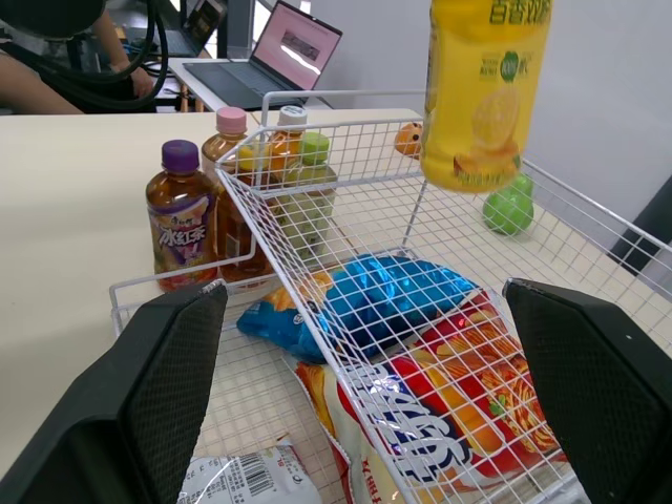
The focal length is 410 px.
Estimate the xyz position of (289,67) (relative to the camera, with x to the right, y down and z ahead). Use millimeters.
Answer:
(-142, -536, 1181)

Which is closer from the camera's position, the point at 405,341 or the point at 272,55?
the point at 405,341

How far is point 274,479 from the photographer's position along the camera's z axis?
9.70 inches

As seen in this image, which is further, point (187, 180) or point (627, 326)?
point (187, 180)

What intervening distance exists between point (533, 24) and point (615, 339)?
0.149 meters

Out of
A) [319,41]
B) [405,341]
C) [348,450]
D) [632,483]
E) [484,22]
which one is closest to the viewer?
[632,483]

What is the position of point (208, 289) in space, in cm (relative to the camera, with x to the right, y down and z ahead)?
(-2.8, 0.8, 8.9)

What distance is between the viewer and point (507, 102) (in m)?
0.182

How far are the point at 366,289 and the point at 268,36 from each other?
1162mm

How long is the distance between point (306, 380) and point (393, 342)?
0.078 m

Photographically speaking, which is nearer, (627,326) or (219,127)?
(627,326)

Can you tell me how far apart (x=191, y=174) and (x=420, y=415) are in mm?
256

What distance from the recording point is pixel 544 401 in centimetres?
8.7

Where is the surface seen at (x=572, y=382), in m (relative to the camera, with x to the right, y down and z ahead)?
(0.044, 0.024, 0.076)

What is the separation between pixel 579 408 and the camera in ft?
0.244

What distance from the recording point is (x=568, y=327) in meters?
0.077

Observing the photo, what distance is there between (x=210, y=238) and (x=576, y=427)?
1.139 ft

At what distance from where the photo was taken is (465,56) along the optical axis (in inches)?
6.86

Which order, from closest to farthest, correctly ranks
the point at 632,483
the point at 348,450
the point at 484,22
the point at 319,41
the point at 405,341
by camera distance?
the point at 632,483
the point at 484,22
the point at 348,450
the point at 405,341
the point at 319,41

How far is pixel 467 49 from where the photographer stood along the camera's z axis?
0.172m

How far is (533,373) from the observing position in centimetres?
9.2

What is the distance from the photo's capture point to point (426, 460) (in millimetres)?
230

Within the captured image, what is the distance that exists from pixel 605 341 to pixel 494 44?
5.67 inches
